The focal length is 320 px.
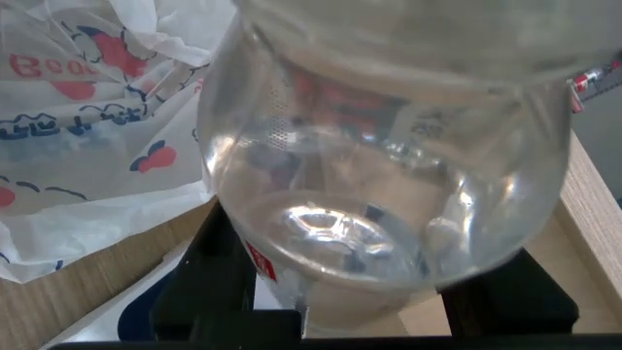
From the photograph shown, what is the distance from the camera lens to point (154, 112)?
0.801 feet

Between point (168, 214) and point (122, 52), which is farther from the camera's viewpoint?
point (122, 52)

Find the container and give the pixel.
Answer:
[388,175]

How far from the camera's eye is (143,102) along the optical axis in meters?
0.246

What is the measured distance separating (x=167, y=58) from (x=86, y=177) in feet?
0.432

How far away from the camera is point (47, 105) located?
20.2 centimetres

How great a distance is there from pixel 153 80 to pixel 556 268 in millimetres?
379

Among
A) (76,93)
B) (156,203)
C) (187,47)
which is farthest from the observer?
(187,47)

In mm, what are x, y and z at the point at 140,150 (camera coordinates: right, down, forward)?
(-115, -16, 218)

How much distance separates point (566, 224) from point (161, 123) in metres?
0.315

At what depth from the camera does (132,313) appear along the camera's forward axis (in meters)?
0.134

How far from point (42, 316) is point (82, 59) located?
0.186 meters

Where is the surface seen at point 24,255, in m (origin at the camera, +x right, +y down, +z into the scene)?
(-0.119, 0.035, 0.133)

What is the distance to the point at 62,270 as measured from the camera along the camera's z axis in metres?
0.168

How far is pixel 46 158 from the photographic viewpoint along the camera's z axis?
0.184 meters

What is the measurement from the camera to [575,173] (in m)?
0.212

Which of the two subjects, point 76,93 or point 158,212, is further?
point 76,93

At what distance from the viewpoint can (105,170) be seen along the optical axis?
0.202 m
